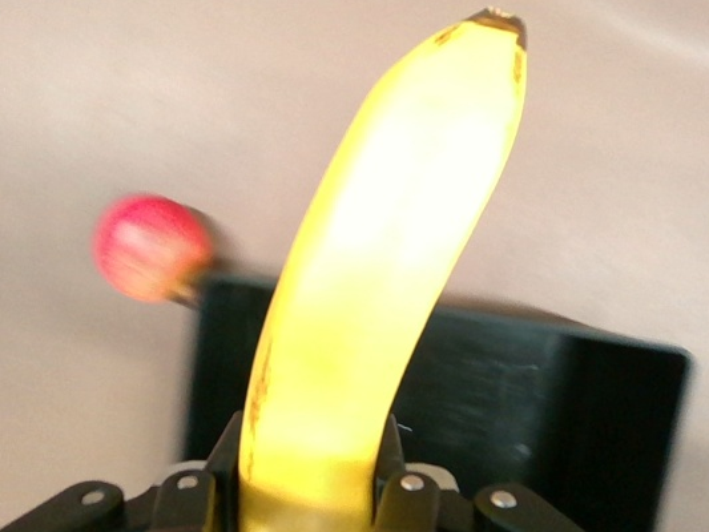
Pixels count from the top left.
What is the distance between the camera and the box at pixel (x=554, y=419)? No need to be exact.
approx. 43 centimeters
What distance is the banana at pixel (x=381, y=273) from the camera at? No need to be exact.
approx. 11 centimeters
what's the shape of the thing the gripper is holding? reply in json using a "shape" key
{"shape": "long and curved"}
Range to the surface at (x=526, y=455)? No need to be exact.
approx. 43 centimeters
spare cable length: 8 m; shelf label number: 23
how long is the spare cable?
8 m
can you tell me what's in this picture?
a gripper is holding up a banana, with a dark box-like object and a blurry round red fruit on a pale surface behind it.
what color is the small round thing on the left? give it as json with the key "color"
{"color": "red"}
